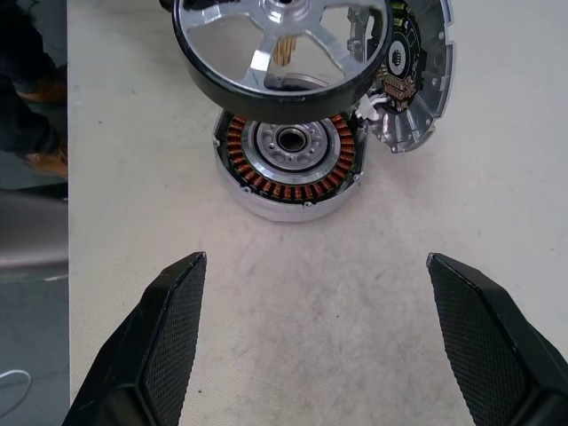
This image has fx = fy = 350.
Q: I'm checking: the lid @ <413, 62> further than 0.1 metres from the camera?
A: Yep
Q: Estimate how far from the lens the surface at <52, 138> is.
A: Its depth is about 0.910 metres.
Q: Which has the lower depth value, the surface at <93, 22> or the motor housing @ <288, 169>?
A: I'd say the motor housing @ <288, 169>.
